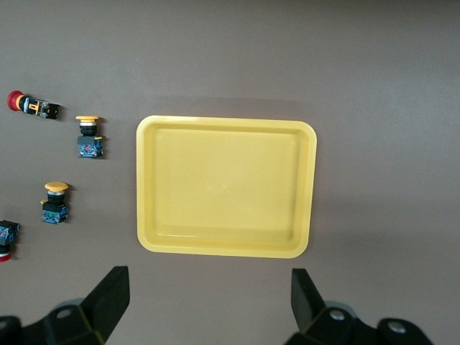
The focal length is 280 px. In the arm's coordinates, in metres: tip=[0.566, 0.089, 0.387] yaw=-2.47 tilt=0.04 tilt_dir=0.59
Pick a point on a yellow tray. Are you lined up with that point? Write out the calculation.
Yellow tray: pixel (226, 183)
Spot straight below the gripper: (231, 181)
Gap right in the image ≈ -0.011 m
Gap up in the image ≈ -0.004 m
Image right, in the arm's axes = (cos(yaw), sin(yaw)) = (cos(-2.47), sin(-2.47)) = (-0.783, -0.622)
Image up, in the arm's axes = (-sin(yaw), cos(yaw)) = (0.622, -0.783)
Move = gap right * image right + gap up * image up = -0.011 * (-0.783, -0.622) + (-0.004) * (0.622, -0.783) = (0.006, 0.010) m
New position = tip + move = (0.566, 0.089) + (0.006, 0.010) = (0.572, 0.099) m
Length of the move = sqrt(0.006^2 + 0.010^2) = 0.012 m
Lined up (within 0.02 m)? 0.012 < 0.02, so yes
